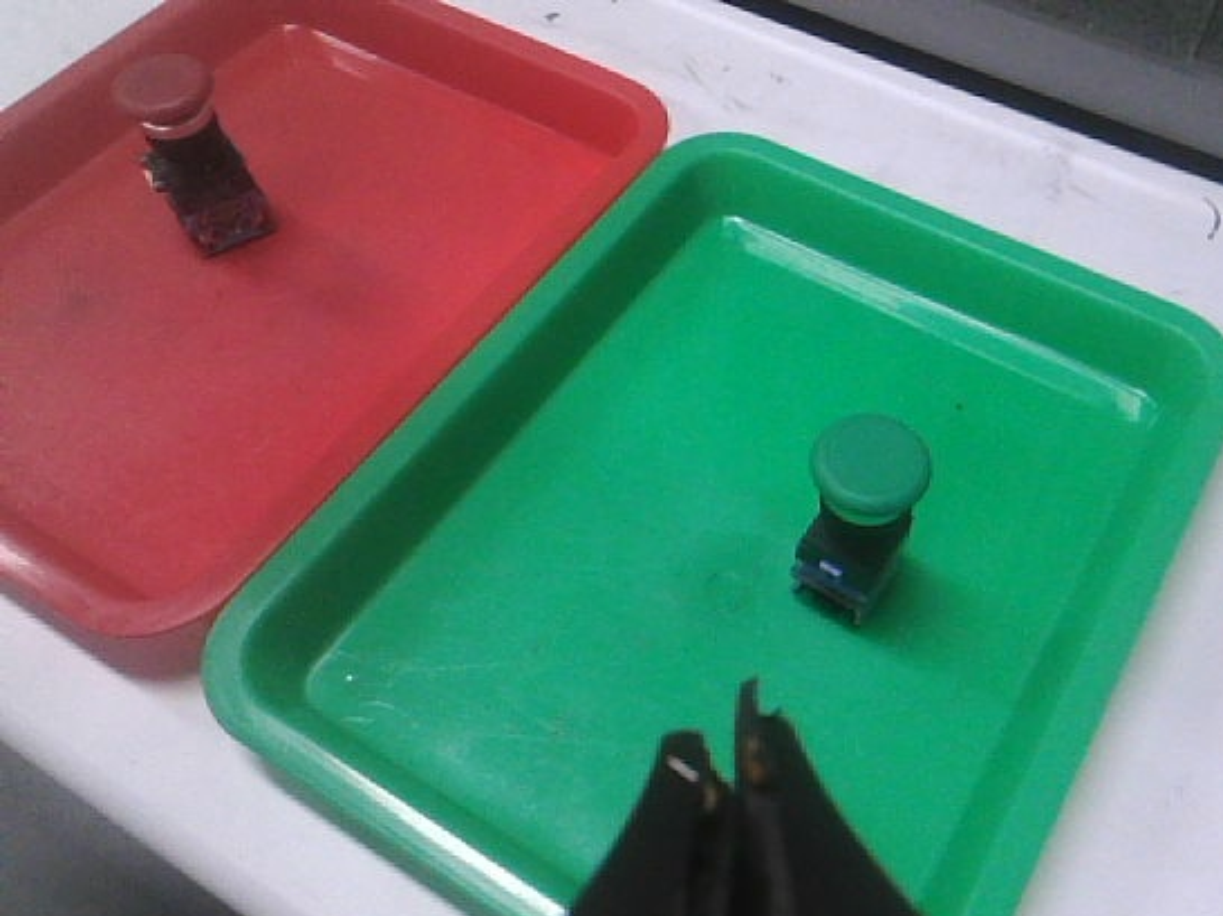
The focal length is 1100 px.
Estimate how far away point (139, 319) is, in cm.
46.3
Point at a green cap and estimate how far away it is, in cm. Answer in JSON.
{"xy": [867, 460], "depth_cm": 34.4}
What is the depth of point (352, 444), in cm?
39.9
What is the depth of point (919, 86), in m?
0.566
